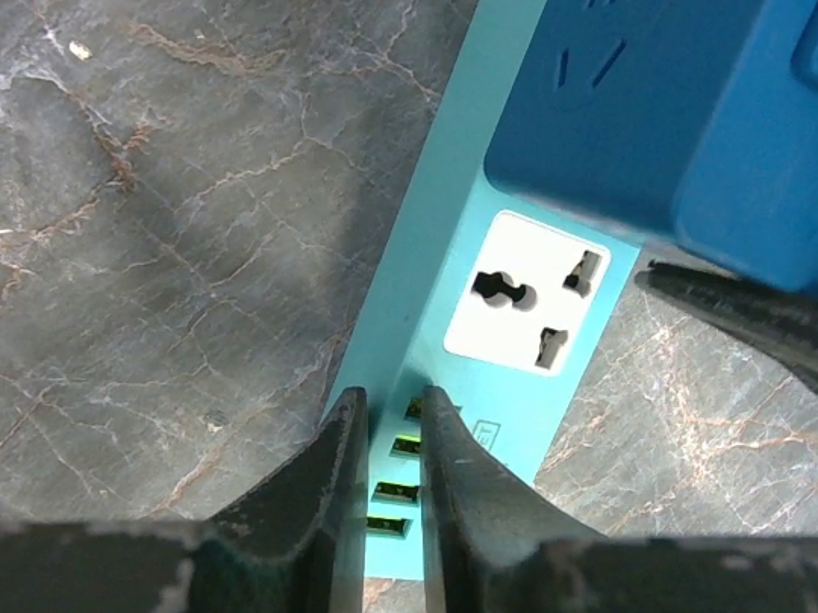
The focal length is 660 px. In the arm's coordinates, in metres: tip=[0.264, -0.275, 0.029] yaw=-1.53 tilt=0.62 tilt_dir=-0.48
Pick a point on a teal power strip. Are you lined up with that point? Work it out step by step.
Teal power strip: pixel (512, 401)
Where the gripper would land if lowered vertically: (359, 357)
Offset right in the picture ≈ 0.029 m
Offset up in the picture ≈ -0.004 m
Picture right, in the arm's axes = (cos(yaw), sin(yaw)) = (cos(-1.53), sin(-1.53)) = (0.041, -0.999)
Picture up, in the arm's axes = (-sin(yaw), cos(yaw)) = (0.999, 0.041)
Move = offset right * picture right + offset up * picture up = 0.029 * (0.041, -0.999) + (-0.004) * (0.999, 0.041) = (-0.003, -0.029) m
Target = tip + move = (0.264, -0.275) + (-0.003, -0.029) = (0.261, -0.304) m
Distance to move = sqrt((-0.003)^2 + (-0.029)^2) = 0.029 m
Lined up (within 0.02 m)? 0.029 >= 0.02, so no
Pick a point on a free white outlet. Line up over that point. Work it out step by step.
Free white outlet: pixel (535, 279)
Where the gripper would land if lowered vertically: (359, 357)
Offset right in the picture ≈ 0.033 m
Offset up in the picture ≈ 0.026 m
Picture right, in the arm's axes = (cos(yaw), sin(yaw)) = (cos(-1.53), sin(-1.53)) = (0.041, -0.999)
Picture up, in the arm's axes = (-sin(yaw), cos(yaw)) = (0.999, 0.041)
Move = offset right * picture right + offset up * picture up = 0.033 * (0.041, -0.999) + 0.026 * (0.999, 0.041) = (0.027, -0.032) m
Target = tip + move = (0.264, -0.275) + (0.027, -0.032) = (0.291, -0.307) m
Distance to move = sqrt(0.027^2 + (-0.032)^2) = 0.042 m
Lined up already (within 0.02 m)? 0.042 >= 0.02, so no
